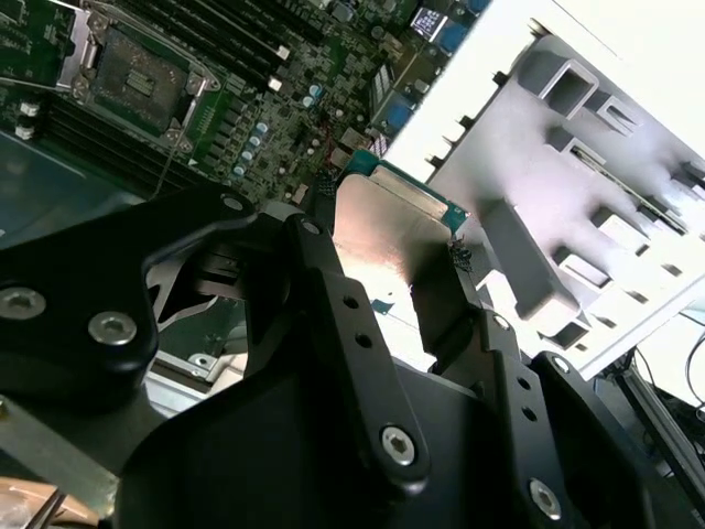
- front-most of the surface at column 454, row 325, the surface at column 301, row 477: surface at column 301, row 477
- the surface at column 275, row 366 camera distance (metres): 0.077
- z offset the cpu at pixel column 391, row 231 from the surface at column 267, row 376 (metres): 0.071
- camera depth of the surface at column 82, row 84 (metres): 0.317
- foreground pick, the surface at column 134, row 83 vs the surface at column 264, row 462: surface at column 264, row 462
